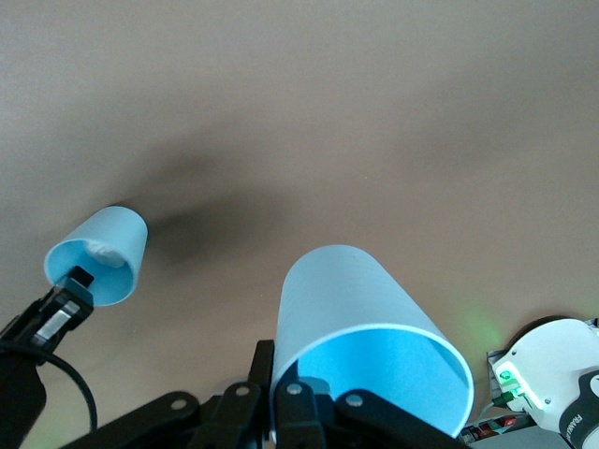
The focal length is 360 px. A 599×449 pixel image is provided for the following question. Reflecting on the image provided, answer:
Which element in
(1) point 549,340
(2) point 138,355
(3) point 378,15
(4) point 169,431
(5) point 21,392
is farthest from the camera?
(1) point 549,340

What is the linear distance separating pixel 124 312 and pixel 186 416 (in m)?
0.393

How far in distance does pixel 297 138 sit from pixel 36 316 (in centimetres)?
27.1

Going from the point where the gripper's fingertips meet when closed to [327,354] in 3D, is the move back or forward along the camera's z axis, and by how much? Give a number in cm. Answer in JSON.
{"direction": "forward", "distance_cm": 3.2}

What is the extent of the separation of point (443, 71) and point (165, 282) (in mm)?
384

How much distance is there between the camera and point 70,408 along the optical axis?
512mm

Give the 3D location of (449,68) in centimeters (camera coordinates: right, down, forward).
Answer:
(14.5, -15.5, 35.3)

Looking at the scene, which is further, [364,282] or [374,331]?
[374,331]

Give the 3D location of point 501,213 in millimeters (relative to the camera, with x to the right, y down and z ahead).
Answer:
(249, -15, 449)

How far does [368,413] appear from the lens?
10.2cm

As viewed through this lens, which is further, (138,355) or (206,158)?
(138,355)

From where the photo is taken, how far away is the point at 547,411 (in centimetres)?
52.0

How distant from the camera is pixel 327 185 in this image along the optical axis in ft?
1.310

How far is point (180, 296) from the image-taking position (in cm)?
44.9

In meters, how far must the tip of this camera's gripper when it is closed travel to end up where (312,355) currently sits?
0.036

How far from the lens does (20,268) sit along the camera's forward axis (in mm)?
395

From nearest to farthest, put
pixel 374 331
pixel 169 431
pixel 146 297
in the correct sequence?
pixel 169 431 → pixel 374 331 → pixel 146 297

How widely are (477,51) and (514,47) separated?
3.7 cm

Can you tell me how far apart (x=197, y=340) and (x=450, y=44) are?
0.457 m

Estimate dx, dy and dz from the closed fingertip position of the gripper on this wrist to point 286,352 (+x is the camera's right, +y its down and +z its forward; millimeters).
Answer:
(5, -15, -35)

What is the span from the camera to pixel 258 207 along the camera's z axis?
1.317 feet

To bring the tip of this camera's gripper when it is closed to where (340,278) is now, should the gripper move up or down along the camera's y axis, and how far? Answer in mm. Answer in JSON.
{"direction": "up", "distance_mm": 37}

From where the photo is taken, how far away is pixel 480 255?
48.0cm

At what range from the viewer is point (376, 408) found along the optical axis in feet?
0.342

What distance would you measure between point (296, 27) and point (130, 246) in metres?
0.251

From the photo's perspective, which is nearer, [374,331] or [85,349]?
[374,331]

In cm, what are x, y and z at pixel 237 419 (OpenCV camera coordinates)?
(-1.8, 5.3, 9.9)
